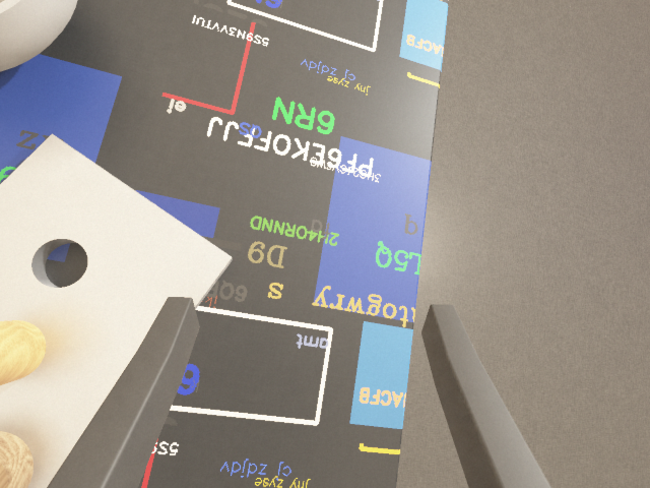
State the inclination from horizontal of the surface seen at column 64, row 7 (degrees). 77 deg
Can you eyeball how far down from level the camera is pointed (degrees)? 73 deg
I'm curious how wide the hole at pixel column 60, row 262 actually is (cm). 2.7 cm
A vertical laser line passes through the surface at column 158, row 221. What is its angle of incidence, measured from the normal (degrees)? 0 deg
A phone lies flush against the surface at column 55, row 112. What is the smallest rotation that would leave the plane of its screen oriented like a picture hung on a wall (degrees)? 90 deg
